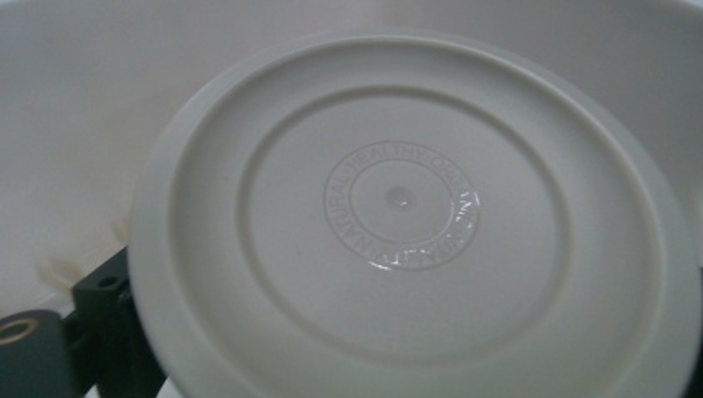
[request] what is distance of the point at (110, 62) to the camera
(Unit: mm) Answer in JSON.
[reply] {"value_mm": 96}
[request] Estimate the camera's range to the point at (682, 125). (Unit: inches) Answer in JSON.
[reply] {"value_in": 4}
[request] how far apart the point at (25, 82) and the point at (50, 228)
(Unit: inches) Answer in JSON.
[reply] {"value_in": 2}
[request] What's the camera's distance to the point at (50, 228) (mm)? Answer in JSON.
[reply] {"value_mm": 114}
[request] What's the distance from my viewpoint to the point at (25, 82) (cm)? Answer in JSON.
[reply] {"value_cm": 9}
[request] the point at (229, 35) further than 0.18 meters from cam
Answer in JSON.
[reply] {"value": false}
